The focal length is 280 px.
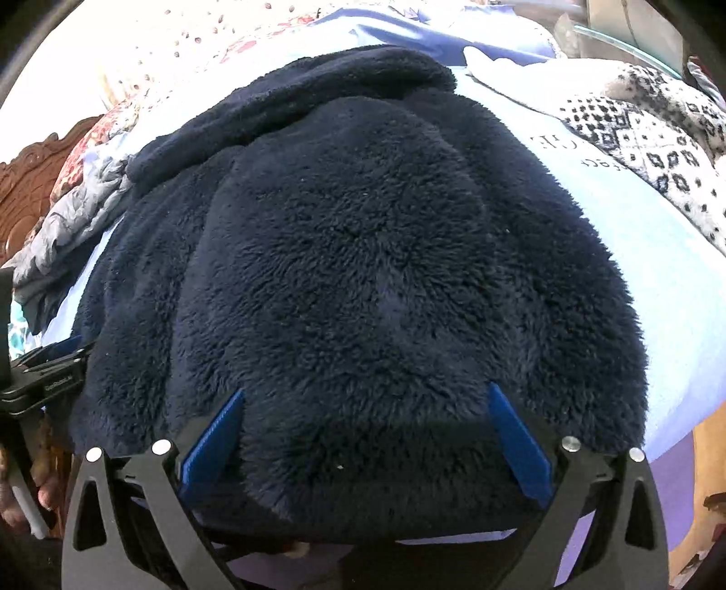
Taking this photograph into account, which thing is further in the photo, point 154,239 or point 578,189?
point 154,239

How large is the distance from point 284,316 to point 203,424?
0.169 feet

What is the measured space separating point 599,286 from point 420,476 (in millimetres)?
100

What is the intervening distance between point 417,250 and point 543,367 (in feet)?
0.22

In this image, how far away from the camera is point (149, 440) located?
0.10 m

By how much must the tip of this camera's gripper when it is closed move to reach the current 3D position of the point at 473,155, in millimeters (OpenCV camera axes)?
(62, -126, 6)

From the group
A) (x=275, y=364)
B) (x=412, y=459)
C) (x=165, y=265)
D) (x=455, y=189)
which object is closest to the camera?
(x=412, y=459)

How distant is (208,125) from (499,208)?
1.076 ft

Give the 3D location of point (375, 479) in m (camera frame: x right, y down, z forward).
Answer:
(0.003, 0.054, 0.077)

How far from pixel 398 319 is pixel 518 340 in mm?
46

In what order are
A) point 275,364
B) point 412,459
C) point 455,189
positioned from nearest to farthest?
point 412,459
point 275,364
point 455,189

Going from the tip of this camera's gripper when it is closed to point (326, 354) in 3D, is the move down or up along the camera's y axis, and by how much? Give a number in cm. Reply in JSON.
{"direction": "up", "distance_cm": 2.1}

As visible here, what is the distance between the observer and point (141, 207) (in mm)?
234

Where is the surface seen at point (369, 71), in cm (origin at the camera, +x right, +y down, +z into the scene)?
(0.5, -24.5, 20.8)

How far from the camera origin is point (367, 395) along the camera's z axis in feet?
0.29

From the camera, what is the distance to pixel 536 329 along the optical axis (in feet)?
0.30

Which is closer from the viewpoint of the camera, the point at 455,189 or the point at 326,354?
the point at 326,354

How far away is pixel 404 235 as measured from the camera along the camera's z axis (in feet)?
0.36

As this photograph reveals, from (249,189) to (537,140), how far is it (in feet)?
0.79

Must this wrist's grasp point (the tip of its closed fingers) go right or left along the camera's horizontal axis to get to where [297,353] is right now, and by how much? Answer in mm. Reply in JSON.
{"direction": "left", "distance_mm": 25}

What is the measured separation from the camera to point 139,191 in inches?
10.38

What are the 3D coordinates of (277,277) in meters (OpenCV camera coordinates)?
(-0.037, -0.014, 0.114)

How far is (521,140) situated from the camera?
18.3 centimetres

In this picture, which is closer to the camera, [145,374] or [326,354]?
[326,354]

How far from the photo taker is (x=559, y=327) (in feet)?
0.28

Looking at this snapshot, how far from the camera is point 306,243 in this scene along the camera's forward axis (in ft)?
0.39

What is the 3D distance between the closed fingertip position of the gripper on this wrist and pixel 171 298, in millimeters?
131
